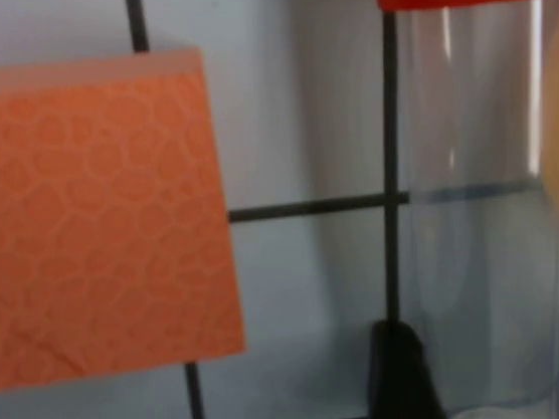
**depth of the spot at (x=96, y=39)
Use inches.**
~4.2 in

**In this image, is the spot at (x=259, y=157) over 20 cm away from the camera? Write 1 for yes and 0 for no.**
0

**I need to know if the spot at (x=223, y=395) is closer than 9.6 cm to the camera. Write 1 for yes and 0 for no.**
0

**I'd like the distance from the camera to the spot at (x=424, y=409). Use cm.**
~8.3 cm

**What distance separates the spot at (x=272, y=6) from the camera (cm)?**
~10.7 cm

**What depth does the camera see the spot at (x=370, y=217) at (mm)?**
~123 mm

